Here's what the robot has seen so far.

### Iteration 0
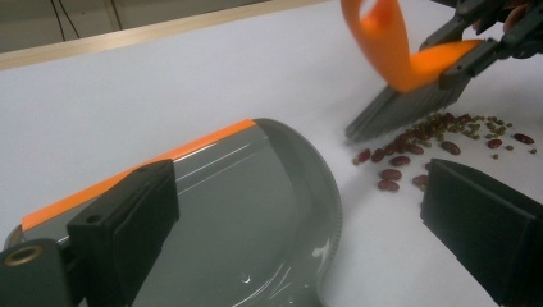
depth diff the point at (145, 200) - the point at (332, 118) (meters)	-0.200
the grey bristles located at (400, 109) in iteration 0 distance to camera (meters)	0.231
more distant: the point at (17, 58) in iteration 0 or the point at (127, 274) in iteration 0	point at (17, 58) in iteration 0

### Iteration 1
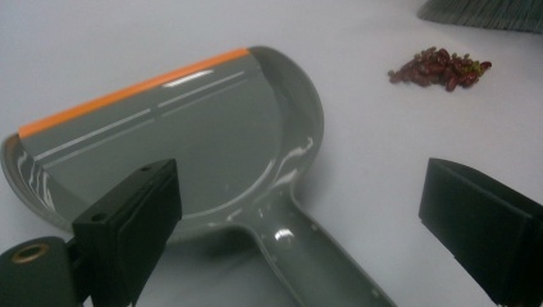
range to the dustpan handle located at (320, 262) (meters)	0.146
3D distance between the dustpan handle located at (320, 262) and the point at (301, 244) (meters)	0.013
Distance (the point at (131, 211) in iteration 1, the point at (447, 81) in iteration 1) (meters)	0.271
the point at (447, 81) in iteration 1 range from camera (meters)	0.244
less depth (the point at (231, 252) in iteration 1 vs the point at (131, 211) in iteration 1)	point at (131, 211) in iteration 1
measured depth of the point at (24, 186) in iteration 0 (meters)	0.195
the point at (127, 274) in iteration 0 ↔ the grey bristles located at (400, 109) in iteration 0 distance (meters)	0.228
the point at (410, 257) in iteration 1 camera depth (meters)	0.153
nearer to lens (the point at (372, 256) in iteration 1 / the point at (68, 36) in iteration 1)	point at (372, 256) in iteration 1
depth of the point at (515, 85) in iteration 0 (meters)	0.340
